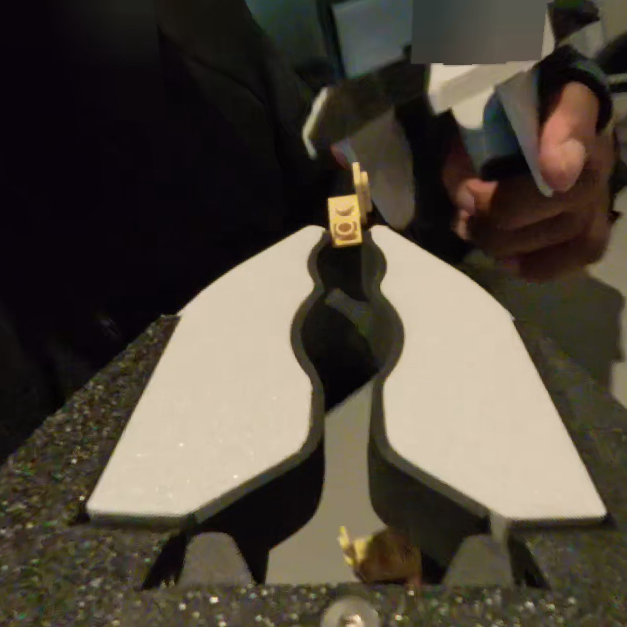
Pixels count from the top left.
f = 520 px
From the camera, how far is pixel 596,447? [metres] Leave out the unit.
0.072
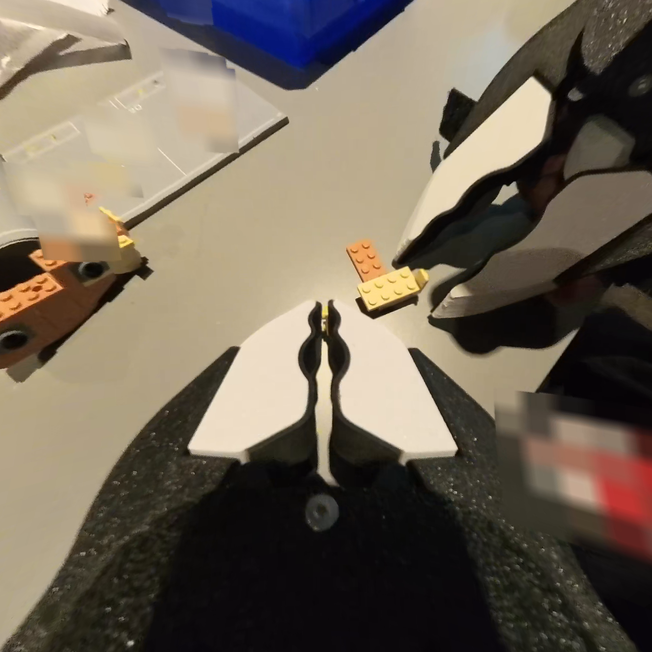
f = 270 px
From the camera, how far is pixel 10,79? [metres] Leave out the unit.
0.246
